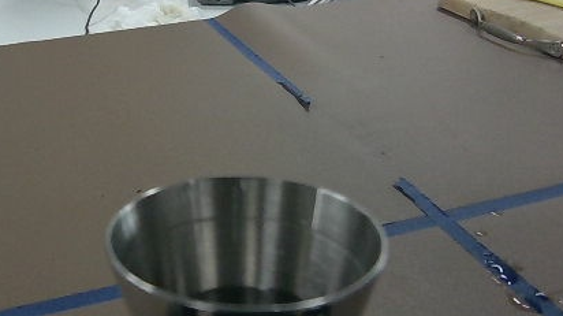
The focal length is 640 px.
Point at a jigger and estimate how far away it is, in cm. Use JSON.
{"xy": [246, 275], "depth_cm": 13.7}
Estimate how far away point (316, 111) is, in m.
0.461
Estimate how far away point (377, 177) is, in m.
0.373
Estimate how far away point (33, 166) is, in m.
0.408
